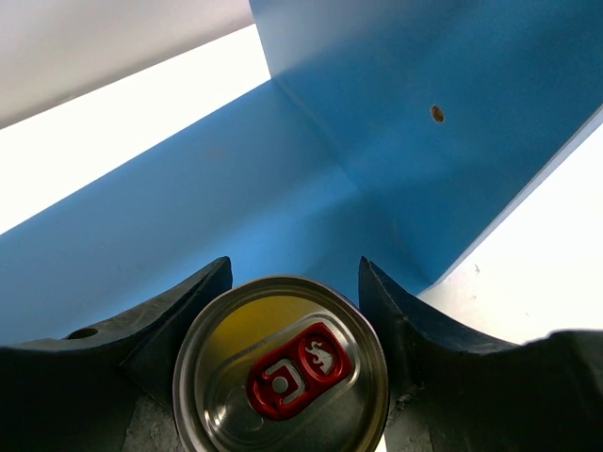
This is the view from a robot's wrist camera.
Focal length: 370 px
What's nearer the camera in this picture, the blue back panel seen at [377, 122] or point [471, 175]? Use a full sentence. Of the blue back panel seen at [377, 122] and point [471, 175], the one in front from the camera's view is point [471, 175].
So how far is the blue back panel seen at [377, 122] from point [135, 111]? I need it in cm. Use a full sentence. The distance from the blue back panel seen at [377, 122] to point [135, 111] is 22.7 cm.
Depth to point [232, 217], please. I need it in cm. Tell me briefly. Point [232, 217] lies at roughly 25.5 cm from the camera.
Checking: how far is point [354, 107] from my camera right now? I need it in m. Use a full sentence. The estimated depth of point [354, 107] from the camera is 0.183 m.
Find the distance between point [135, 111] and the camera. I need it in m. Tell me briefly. The camera is separated from point [135, 111] by 0.305 m.
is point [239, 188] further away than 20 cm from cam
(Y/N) Y
